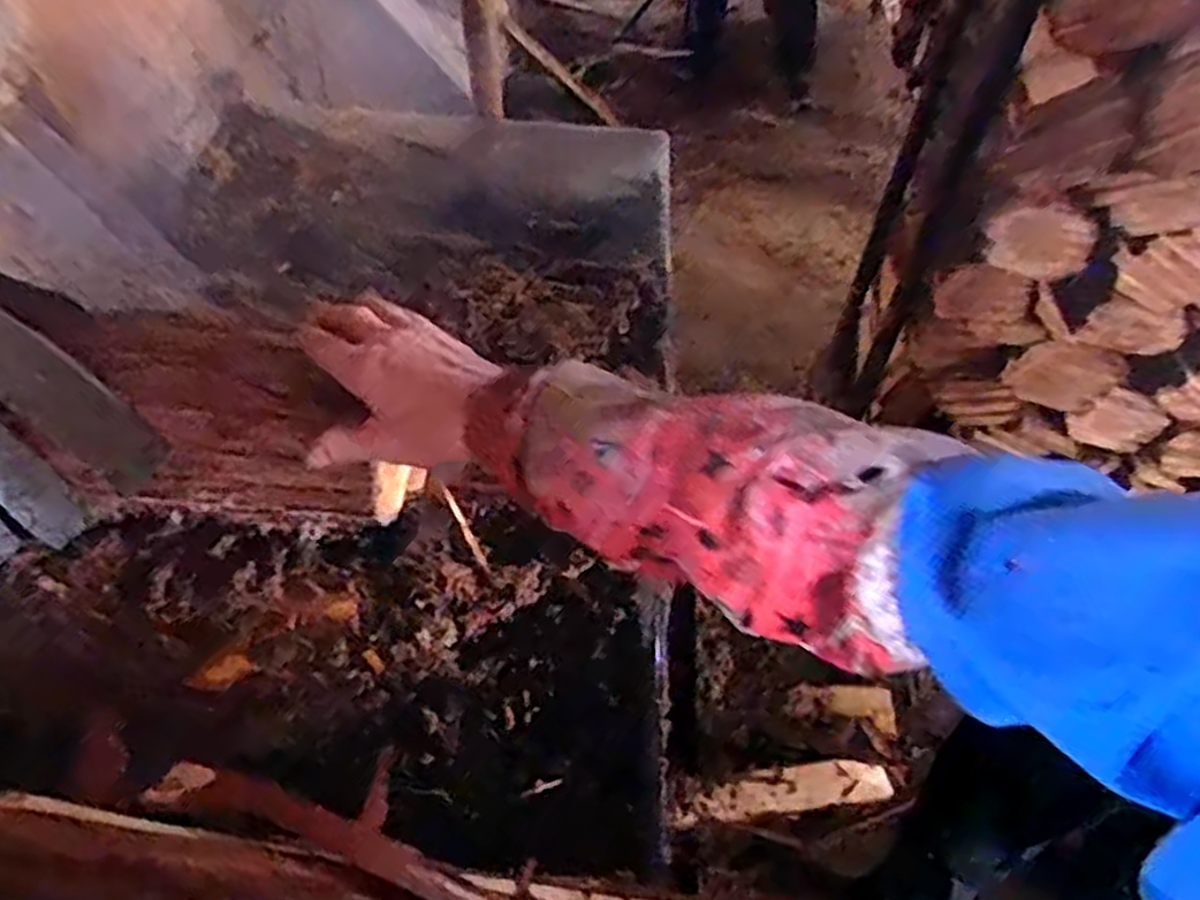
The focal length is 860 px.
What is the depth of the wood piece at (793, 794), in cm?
142.7
